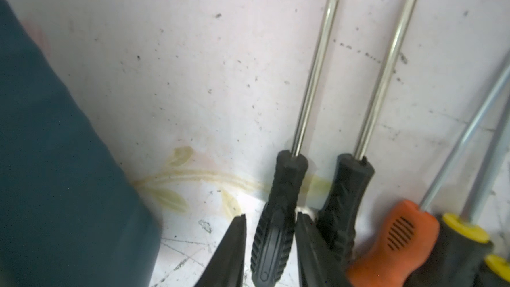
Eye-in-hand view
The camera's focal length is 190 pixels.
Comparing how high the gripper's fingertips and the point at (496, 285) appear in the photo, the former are higher.
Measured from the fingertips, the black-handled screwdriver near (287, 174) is 27 mm away.
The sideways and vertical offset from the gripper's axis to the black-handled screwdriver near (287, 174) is 8 mm right and 24 mm up.
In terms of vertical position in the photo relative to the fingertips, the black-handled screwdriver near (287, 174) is further up.
